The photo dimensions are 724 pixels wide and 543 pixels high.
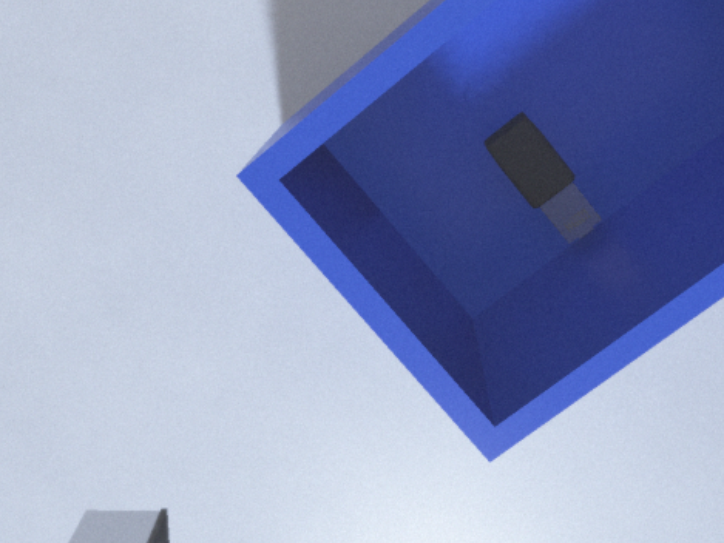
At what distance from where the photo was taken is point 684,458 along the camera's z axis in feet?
0.924

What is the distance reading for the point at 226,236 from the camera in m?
0.265

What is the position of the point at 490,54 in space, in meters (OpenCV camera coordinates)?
(0.036, -0.062, 0.241)

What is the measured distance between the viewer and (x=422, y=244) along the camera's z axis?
260mm

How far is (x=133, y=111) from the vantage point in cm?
25.4

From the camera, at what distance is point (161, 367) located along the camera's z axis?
0.919 ft

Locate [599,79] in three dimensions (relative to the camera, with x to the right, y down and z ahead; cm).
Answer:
(6.8, -5.5, 24.2)

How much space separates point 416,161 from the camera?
25.2 centimetres

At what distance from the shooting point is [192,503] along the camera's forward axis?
0.295 meters

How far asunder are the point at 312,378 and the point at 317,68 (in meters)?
0.098

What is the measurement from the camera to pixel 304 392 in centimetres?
28.1

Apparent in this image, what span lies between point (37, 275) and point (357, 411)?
0.109m
